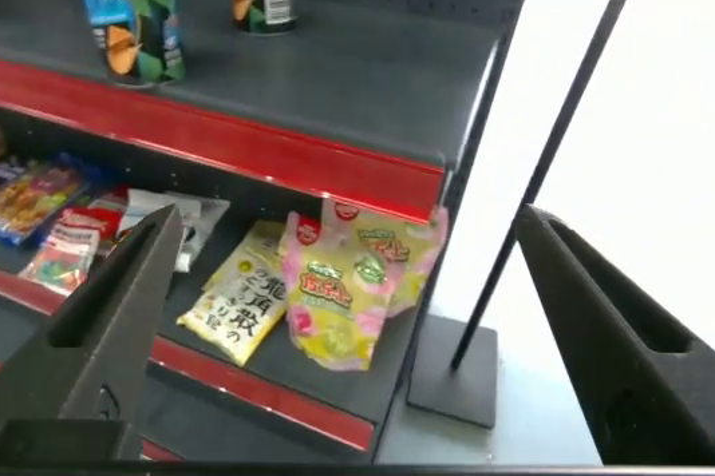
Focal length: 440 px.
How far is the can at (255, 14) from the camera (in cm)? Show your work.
Actual span ≈ 6.1 cm
Opposite edges: (233, 14), (295, 14)
Span in the image = 295 − 233 = 62 px
Depth = focal length × actual span ÷ span in the image = 440 × 6.1 ÷ 62 = 43.3 cm
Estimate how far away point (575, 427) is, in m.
1.093
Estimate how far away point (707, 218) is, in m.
1.356
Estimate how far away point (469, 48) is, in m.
0.441
